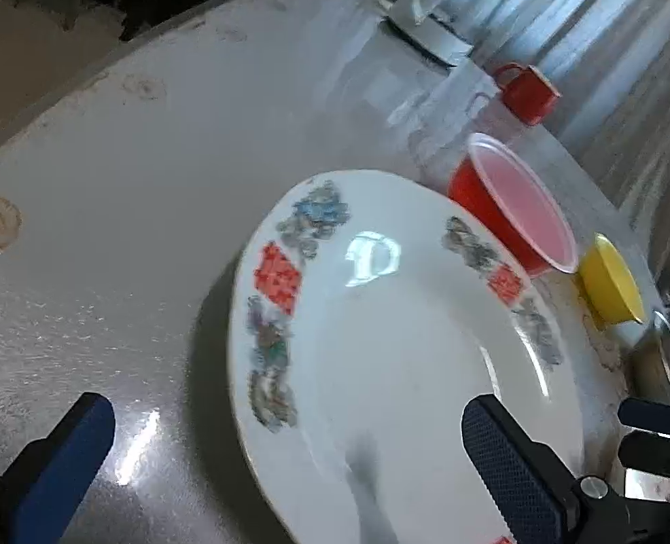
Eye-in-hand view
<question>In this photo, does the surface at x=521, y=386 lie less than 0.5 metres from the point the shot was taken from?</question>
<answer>yes</answer>
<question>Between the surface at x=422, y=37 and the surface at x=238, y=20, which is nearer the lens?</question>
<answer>the surface at x=238, y=20</answer>
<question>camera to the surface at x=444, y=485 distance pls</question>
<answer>approx. 0.170 metres</answer>
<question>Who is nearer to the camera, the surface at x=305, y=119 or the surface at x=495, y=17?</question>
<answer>the surface at x=305, y=119</answer>
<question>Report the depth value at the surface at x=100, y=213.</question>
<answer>approx. 0.162 metres</answer>
